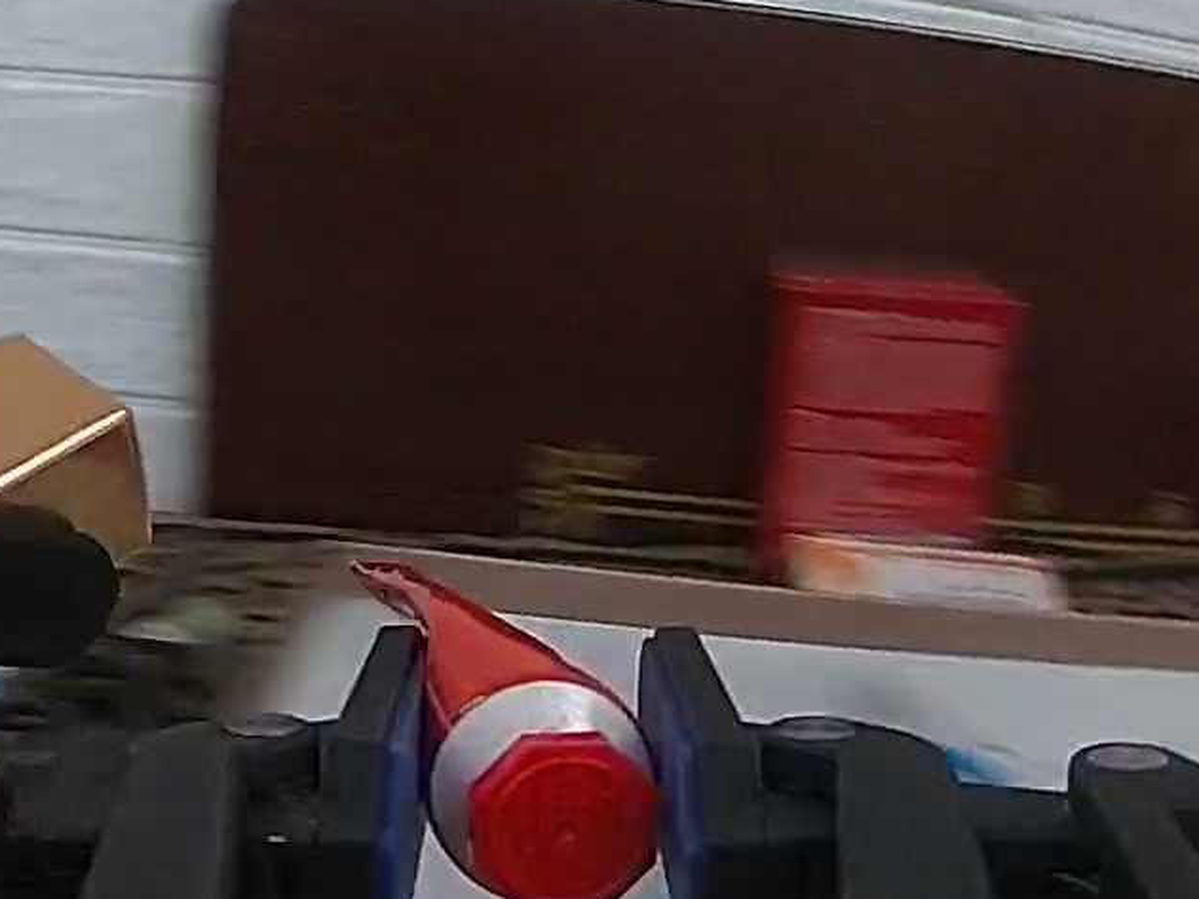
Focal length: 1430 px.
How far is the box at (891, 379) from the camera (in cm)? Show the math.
Real size: about 11.4 cm
Endpoints: (881, 538), (898, 274)
Size in the image = sqrt((898 - 881)^2 + (538 - 274)^2) = 265 px
Depth = focal length * real size / size in the image = 1430 * 11.4 / 265 = 61.5 cm
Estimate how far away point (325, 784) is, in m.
0.098
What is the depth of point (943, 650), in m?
0.343
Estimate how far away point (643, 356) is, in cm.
62.2
